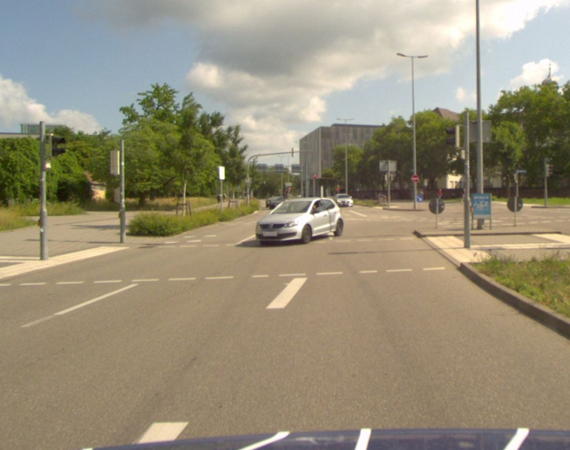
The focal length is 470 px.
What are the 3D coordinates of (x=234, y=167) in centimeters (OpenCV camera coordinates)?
(-315, -417, 3407)

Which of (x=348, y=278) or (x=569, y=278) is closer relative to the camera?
(x=569, y=278)

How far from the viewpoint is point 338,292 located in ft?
25.6

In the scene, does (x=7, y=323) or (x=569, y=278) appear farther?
(x=7, y=323)

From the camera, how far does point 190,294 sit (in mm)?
8558

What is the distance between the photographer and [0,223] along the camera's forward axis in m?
21.9

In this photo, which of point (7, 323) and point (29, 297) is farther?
point (29, 297)

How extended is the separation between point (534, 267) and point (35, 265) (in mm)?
11875

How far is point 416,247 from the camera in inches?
500

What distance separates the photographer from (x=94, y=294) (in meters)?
9.16

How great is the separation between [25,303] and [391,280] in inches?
245

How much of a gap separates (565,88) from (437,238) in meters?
67.0

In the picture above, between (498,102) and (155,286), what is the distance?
248ft

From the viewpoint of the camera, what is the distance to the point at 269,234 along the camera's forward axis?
1432cm

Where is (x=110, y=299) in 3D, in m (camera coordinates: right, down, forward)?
(-2.80, 1.23, 8.61)

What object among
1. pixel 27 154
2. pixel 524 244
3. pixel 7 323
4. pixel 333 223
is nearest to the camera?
pixel 7 323

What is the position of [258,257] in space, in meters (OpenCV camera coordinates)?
(-0.55, 0.84, 13.04)

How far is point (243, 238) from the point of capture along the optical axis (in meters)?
18.7

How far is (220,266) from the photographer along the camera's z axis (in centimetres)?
1153

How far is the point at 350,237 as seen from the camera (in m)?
16.8

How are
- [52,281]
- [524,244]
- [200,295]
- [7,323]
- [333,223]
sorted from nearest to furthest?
[7,323], [200,295], [52,281], [524,244], [333,223]

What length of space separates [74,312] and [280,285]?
323 cm

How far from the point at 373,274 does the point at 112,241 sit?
38.8 feet
